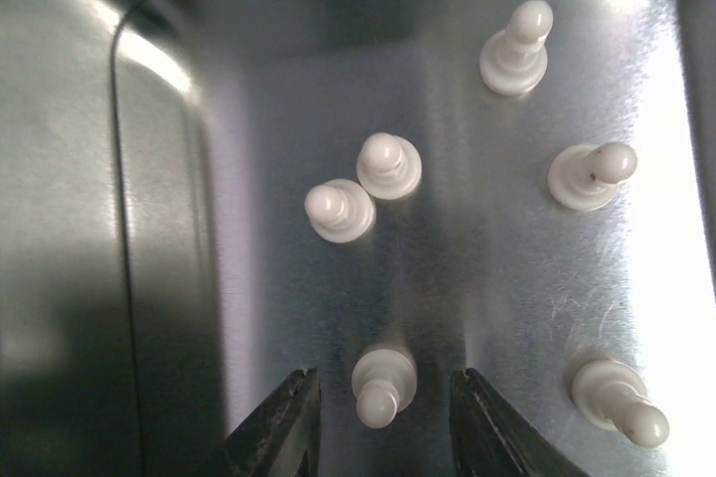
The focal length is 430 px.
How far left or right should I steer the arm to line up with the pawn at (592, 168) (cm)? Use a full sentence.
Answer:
In the left-right direction, the pawn at (592, 168) is displaced from the claw by 4.4 centimeters right.
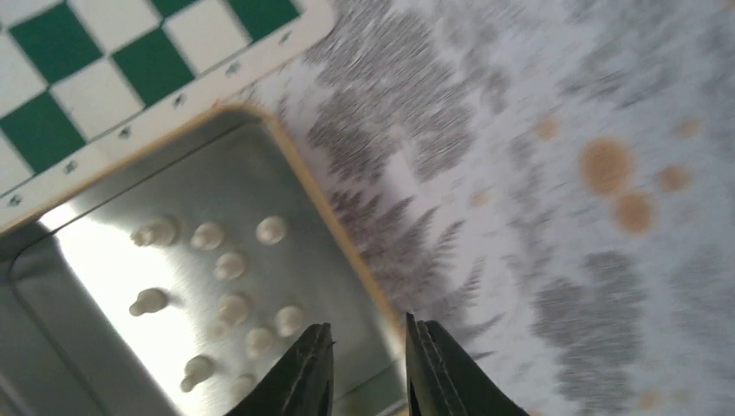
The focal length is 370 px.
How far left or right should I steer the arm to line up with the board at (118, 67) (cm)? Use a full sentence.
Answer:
In the left-right direction, the board at (118, 67) is displaced from the claw by 15.4 centimeters left.
